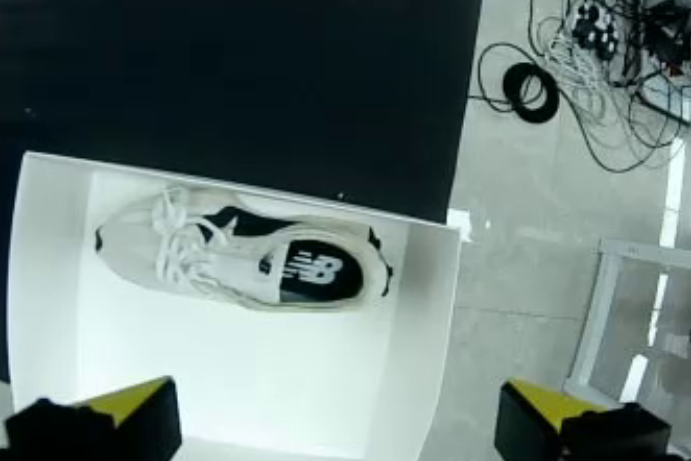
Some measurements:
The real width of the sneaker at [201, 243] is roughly 9 centimeters.
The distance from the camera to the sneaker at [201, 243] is 38 centimeters.
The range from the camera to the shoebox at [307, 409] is 48 centimeters.
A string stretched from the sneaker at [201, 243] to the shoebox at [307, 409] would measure 24 centimeters.
